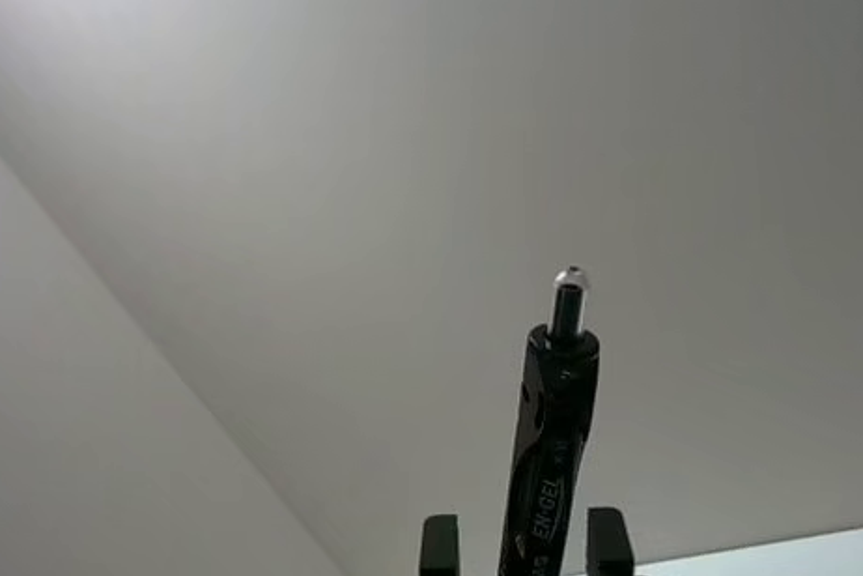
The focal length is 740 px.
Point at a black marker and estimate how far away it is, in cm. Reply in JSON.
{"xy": [557, 395], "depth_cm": 12.6}
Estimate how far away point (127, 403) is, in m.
0.874
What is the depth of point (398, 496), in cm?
81.9
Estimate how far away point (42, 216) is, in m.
0.875
